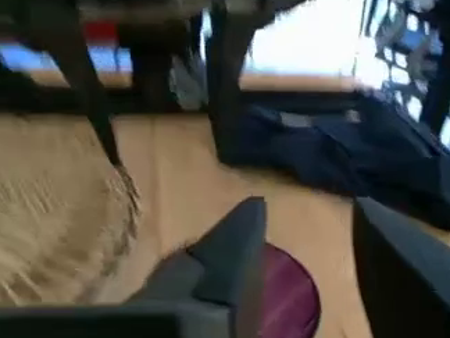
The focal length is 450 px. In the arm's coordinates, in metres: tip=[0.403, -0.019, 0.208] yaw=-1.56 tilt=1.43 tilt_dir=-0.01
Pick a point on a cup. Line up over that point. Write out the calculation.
Cup: at (282, 299)
Where the gripper would land: below the picture
Error right in the picture ≈ 0.009 m
Error up in the picture ≈ 0.071 m
Picture right, in the arm's axes = (cos(yaw), sin(yaw)) = (cos(-1.56), sin(-1.56)) = (0.011, -1.000)
Picture up, in the arm's axes = (-sin(yaw), cos(yaw)) = (1.000, 0.011)
Move = error right × picture right + error up × picture up = 0.009 × (0.011, -1.000) + 0.071 × (1.000, 0.011) = (0.071, -0.008) m
New position = tip + move = (0.403, -0.019) + (0.071, -0.008) = (0.474, -0.027) m
Length of the move = √(0.071² + (-0.008)²) = 0.071 m
Lined up to begin with (within 0.02 m)? 0.071 ≥ 0.02, so no
